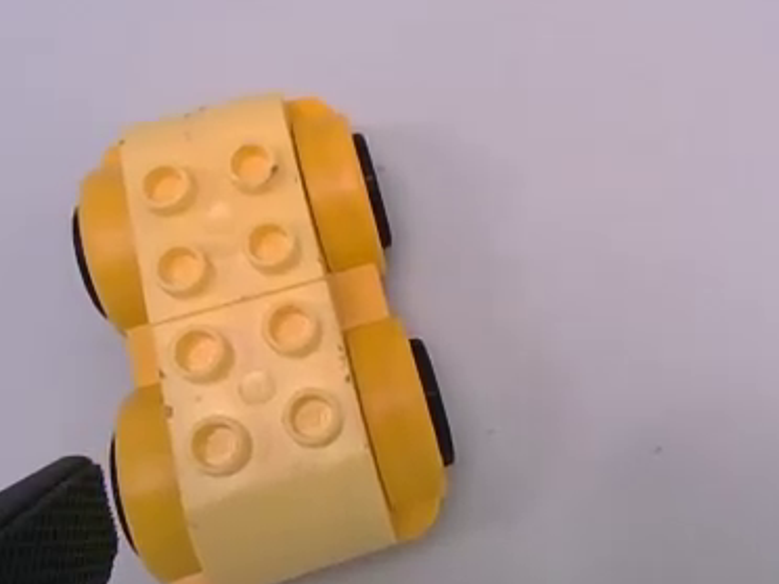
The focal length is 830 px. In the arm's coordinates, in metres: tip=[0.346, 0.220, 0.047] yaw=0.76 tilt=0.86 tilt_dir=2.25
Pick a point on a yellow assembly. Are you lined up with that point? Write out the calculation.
Yellow assembly: at (281, 444)
Spot straight below the gripper: (467, 519)
Error right in the picture: about -0.034 m
Error up in the picture: about 0.011 m
Picture right, in the arm's axes = (cos(yaw), sin(yaw)) = (cos(0.76), sin(0.76)) = (0.725, 0.689)
Picture up, in the arm's axes = (-sin(yaw), cos(yaw)) = (-0.689, 0.725)
Move = error right * picture right + error up * picture up = -0.034 * (0.725, 0.689) + 0.011 * (-0.689, 0.725) = (-0.032, -0.015) m
Goal = tip + move = (0.346, 0.220) + (-0.032, -0.015) = (0.314, 0.205) m
Length of the move = sqrt((-0.032)^2 + (-0.015)^2) = 0.035 m
Lined up (within 0.02 m)? 0.035 >= 0.02, so no
